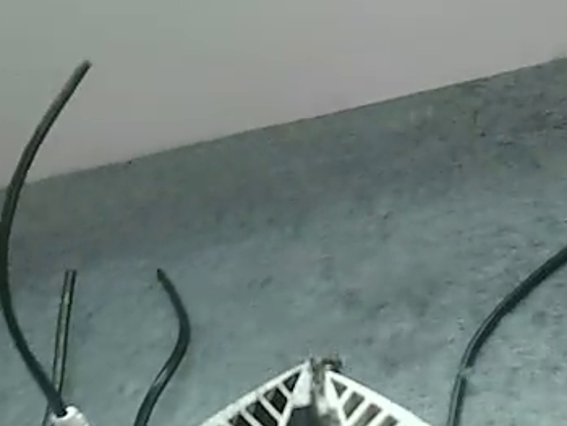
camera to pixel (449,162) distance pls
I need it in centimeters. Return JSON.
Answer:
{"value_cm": 39.2}
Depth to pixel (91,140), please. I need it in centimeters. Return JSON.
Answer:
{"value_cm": 52.5}
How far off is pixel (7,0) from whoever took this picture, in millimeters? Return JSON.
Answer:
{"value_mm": 474}
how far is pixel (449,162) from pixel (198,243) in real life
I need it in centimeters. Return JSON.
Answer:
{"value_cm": 14.6}
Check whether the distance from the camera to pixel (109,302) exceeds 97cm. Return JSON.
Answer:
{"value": false}
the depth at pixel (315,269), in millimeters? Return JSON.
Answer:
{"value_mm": 361}
